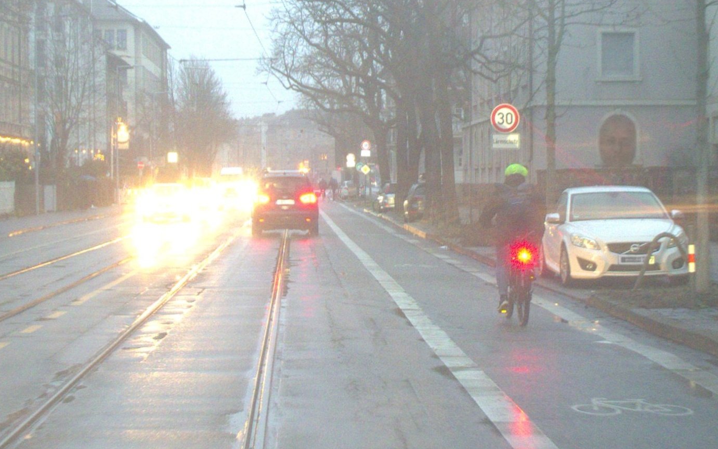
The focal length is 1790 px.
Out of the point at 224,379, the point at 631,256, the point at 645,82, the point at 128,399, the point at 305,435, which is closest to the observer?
the point at 305,435

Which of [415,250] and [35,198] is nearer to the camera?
[415,250]

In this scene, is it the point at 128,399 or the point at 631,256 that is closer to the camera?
the point at 128,399

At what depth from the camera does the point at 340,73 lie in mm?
37057

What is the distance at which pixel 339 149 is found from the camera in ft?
122

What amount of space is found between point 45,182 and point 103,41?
10.9 metres

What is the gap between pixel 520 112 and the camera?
37.0 meters

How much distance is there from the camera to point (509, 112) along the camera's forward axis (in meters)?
37.0

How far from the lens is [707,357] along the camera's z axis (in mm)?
16222

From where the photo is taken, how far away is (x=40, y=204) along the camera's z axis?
7620 cm

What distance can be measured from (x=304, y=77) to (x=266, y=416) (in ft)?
83.8

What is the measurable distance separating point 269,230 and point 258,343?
30781 mm

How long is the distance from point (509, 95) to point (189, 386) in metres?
23.7

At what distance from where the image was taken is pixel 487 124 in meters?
37.1

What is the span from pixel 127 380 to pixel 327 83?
23.2 meters

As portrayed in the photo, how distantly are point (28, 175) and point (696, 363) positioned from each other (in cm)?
6277

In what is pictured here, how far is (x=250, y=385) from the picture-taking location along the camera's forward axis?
14.0 meters

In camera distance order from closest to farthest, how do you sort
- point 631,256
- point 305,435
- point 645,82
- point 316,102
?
point 305,435, point 631,256, point 316,102, point 645,82

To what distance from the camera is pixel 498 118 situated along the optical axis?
37.1 metres

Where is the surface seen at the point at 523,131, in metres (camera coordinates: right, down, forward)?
(3.40, -1.90, 37.06)

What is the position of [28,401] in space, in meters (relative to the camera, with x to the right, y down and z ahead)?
(-2.43, 1.29, 13.12)

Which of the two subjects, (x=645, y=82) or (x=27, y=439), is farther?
(x=645, y=82)

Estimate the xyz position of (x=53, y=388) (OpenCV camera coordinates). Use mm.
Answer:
(-2394, 1274, 13987)
